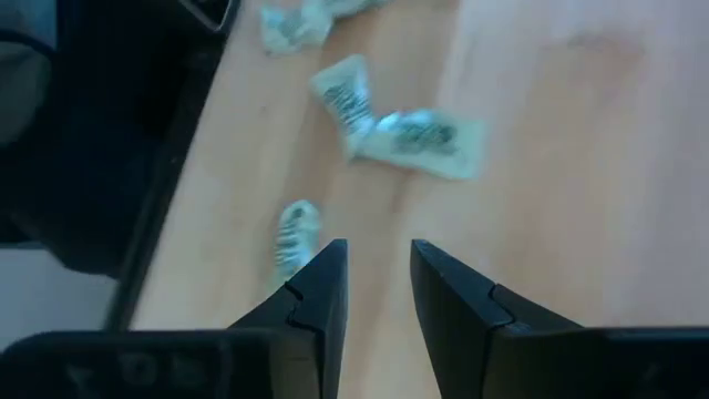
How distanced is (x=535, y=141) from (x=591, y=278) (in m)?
0.066

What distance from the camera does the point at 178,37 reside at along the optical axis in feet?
0.750

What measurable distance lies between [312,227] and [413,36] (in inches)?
4.67

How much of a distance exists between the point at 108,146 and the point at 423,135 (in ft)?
0.690

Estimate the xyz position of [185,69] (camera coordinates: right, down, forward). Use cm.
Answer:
(-11.0, -8.4, 23.5)

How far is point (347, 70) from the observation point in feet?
0.651

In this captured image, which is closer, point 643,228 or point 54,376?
point 54,376

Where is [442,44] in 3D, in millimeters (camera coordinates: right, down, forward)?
(48, -82, 193)

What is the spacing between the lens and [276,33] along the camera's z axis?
21.0 cm

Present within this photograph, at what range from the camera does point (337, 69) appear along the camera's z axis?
20.0 centimetres

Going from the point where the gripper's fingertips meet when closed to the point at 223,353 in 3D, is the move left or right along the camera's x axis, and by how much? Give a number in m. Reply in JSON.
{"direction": "left", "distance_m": 0.023}

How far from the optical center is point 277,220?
198 millimetres

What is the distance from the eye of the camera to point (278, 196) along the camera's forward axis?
0.657ft

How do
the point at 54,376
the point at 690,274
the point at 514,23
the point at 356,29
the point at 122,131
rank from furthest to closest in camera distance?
the point at 122,131
the point at 356,29
the point at 514,23
the point at 690,274
the point at 54,376

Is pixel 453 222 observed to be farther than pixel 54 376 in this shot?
Yes

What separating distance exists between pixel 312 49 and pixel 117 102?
0.466 ft

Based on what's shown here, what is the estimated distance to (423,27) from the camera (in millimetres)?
198

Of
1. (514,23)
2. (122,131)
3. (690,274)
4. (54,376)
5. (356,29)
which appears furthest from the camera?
(122,131)

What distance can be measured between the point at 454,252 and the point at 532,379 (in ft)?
0.403

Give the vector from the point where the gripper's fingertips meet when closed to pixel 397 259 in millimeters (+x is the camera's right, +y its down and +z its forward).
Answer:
(11, 12, 68)

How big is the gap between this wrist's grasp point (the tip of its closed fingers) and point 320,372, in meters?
0.053

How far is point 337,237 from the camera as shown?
187mm

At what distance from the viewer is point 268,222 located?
7.83 inches

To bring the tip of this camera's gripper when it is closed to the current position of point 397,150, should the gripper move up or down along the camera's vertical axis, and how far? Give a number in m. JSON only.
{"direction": "up", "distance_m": 0.041}

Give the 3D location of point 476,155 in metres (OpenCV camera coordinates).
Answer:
(0.060, -0.020, 0.175)

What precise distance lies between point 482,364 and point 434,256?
0.106ft

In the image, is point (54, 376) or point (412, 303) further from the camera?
point (412, 303)
